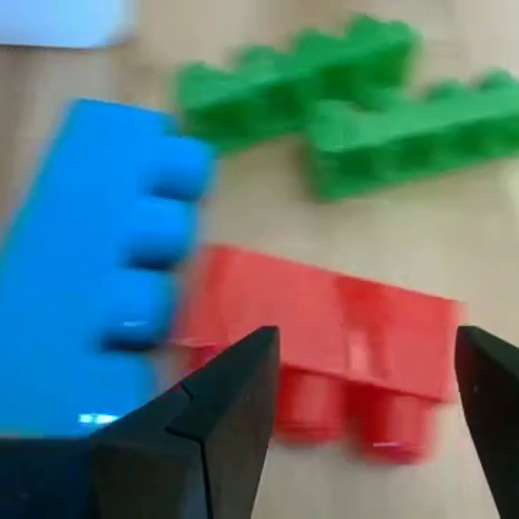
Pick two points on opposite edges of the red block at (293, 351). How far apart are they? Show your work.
Physical size ≈ 9.4 cm
Endpoints: (177, 323), (450, 390)
Apparent size = √((450 - 177)² + (390 - 323)²) = 281 px
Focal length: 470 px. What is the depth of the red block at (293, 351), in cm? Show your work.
Depth = focal length × physical size / apparent size = 470 × 9.4 / 281 = 15.7 cm
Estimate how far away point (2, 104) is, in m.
0.220
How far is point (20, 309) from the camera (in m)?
0.147
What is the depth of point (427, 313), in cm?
16.7
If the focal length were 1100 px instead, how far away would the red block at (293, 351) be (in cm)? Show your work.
Depth = focal length × physical size / apparent size = 1100 × 9.4 / 281 = 36.8 cm
